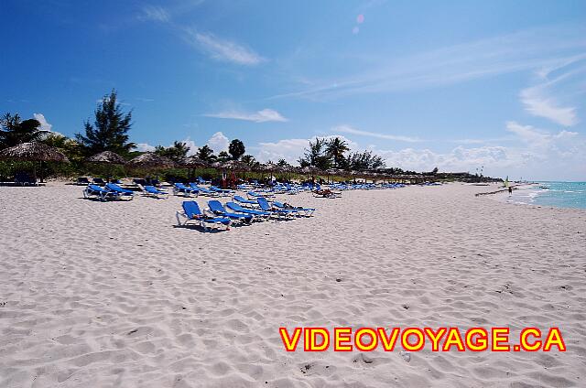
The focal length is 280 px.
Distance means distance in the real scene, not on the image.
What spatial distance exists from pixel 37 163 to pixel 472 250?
2789cm

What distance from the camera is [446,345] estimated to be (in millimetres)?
2586

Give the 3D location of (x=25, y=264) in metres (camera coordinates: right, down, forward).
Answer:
(-4.08, 1.07, 4.30)

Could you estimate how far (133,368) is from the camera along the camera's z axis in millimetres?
2160

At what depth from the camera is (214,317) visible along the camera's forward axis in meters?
2.95

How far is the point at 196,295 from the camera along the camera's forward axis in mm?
3496

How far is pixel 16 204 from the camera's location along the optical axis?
9.75 metres

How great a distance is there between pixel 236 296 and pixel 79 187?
19.2 m

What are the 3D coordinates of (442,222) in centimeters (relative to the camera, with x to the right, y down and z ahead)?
(496, 96, 936)

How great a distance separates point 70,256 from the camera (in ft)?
15.6

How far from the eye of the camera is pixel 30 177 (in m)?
17.3

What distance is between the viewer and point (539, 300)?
11.4 ft

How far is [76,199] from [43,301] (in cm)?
1054

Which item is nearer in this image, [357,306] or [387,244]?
[357,306]

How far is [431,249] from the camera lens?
5.86 meters

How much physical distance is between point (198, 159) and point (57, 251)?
18494 millimetres

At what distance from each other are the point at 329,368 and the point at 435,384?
2.55 ft

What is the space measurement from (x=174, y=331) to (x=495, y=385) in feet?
8.83

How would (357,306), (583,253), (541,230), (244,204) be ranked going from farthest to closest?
(244,204), (541,230), (583,253), (357,306)

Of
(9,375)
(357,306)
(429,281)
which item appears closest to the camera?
(9,375)

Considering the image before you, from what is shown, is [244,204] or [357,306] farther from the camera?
[244,204]

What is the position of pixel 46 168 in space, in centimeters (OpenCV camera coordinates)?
(-1850, -189, 2119)

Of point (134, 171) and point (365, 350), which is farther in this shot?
point (134, 171)
